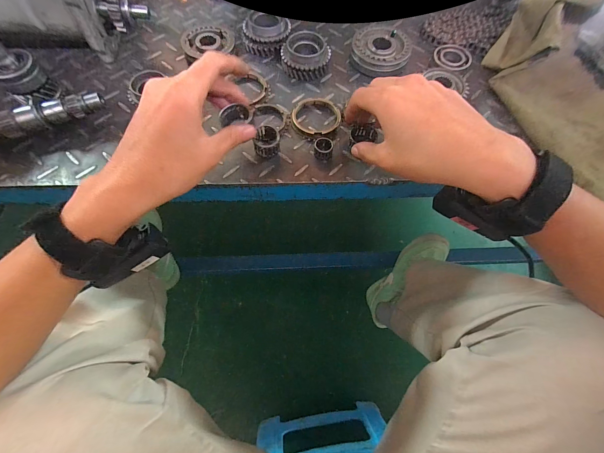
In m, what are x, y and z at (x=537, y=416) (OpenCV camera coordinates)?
(0.202, 0.163, 0.234)

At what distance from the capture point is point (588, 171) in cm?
29.2

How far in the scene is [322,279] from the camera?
963 mm

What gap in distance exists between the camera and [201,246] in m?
0.94

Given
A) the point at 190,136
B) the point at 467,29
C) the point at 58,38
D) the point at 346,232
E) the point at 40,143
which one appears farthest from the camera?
the point at 346,232

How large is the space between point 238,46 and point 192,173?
272mm

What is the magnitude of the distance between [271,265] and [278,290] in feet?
0.29

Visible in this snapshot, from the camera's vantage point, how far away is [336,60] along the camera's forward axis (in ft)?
1.28

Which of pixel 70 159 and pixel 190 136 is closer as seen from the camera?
pixel 190 136

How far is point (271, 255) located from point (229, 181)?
2.303 ft

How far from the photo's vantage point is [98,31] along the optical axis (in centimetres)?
32.9

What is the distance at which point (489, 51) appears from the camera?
0.37 meters

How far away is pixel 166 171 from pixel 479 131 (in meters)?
0.24

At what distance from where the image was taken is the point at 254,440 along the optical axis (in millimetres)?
762

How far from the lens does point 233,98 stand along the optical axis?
0.29 meters

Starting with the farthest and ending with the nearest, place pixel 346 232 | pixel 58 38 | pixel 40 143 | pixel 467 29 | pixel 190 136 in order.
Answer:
pixel 346 232 → pixel 467 29 → pixel 58 38 → pixel 40 143 → pixel 190 136

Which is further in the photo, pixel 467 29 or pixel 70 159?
pixel 467 29

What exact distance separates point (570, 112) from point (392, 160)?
28.2cm

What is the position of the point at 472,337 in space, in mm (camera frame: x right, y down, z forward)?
(201, 132, 323)

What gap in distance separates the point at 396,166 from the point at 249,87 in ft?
0.77

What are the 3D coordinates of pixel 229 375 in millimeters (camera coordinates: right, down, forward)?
(-221, 453, 832)

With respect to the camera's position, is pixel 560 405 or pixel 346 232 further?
pixel 346 232

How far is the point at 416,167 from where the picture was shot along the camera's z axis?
0.758 ft
